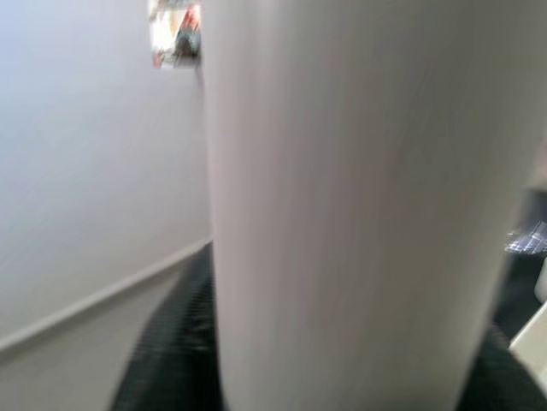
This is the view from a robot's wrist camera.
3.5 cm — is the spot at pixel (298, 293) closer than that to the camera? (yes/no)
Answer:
No.
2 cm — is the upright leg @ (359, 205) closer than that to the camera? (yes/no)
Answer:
No.
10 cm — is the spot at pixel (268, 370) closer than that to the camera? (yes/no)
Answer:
Yes.
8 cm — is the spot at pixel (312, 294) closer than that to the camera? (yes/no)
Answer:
Yes.
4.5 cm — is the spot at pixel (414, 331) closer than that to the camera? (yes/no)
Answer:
No.
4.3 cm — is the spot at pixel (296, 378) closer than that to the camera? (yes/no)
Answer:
No.
